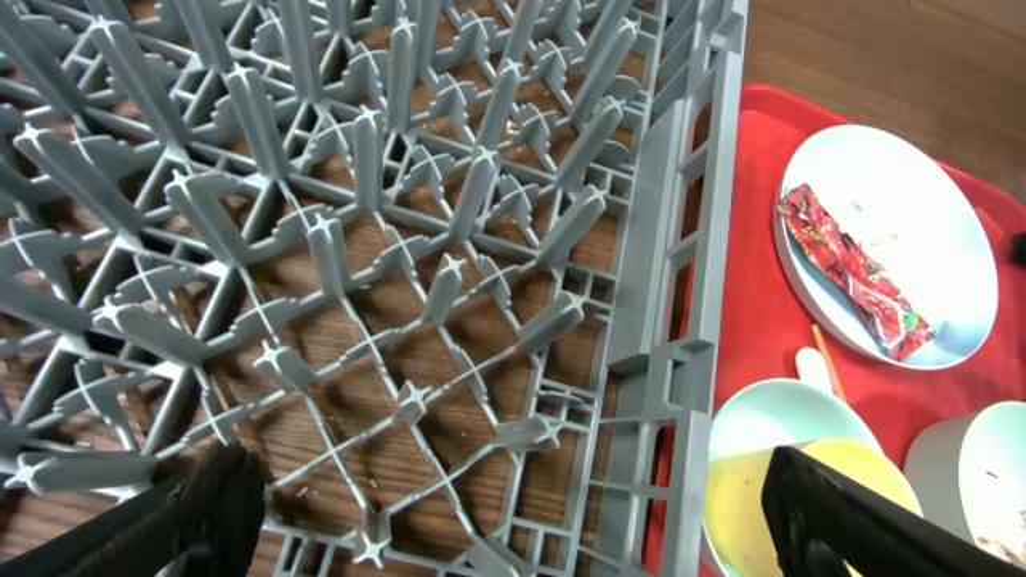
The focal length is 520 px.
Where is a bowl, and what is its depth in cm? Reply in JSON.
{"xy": [895, 202], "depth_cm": 40.1}
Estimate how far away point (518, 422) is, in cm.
23.5
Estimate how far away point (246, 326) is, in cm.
24.7
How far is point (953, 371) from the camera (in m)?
0.371
